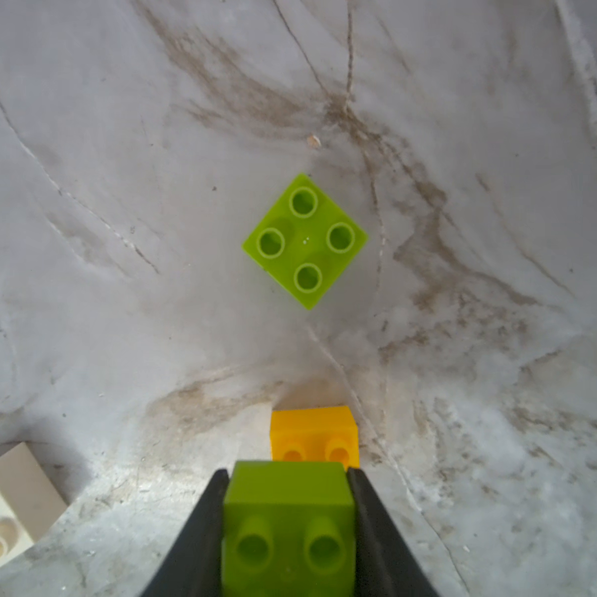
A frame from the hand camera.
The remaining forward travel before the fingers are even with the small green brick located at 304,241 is 4.6 centimeters.
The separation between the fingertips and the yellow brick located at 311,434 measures 2.4 centimeters.
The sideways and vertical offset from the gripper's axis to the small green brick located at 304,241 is 0.4 centimeters to the right and 5.3 centimeters up.
